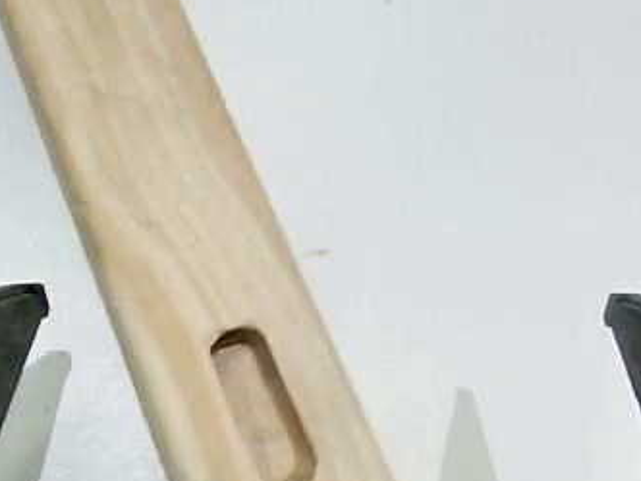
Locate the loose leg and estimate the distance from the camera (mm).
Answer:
(197, 290), 115 mm

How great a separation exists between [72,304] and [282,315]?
0.044 metres

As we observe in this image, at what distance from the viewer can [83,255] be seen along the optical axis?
12.6cm

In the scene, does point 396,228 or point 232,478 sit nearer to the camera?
point 232,478

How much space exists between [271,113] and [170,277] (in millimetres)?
56

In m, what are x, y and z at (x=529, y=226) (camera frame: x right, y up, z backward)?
(0.057, 0.004, -0.158)

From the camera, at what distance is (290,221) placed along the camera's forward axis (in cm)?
14.0

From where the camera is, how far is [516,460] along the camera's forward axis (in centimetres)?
13.1

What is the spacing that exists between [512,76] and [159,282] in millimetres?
125

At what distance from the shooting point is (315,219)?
0.142 meters

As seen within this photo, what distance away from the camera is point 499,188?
161mm

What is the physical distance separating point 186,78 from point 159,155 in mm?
22

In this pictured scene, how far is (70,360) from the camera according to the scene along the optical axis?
0.376 feet

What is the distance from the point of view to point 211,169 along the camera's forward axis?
0.128 metres

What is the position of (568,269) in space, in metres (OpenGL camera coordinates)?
(0.067, -0.008, -0.156)

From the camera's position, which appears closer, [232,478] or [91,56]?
[232,478]

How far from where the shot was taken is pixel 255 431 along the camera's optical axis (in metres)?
0.108
